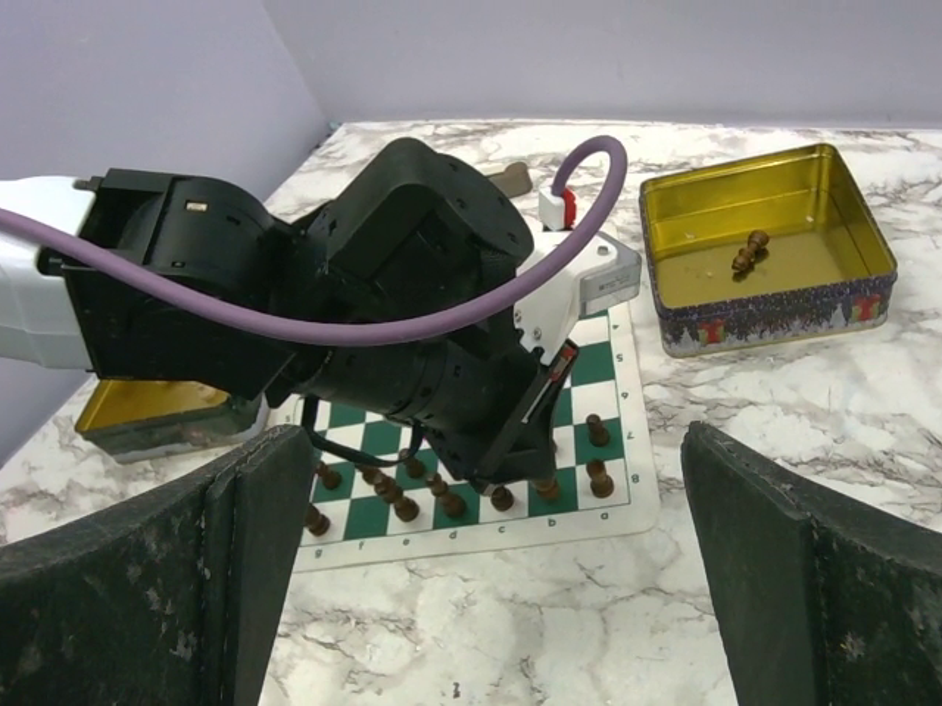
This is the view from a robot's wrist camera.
Determine whether the gold tin at 814,290 is positioned to the right of the gripper in the frame. (yes/no)
=> yes
Find the left/right offset of the board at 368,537 relative to the tips of the gripper. Answer in inches. Say it as you would aloud.
=> four inches to the left
How far ahead of the fingertips is the gold tin at 814,290, measured along the gripper's pointing direction? Answer in inches. Say it as you would aloud.
=> ten inches
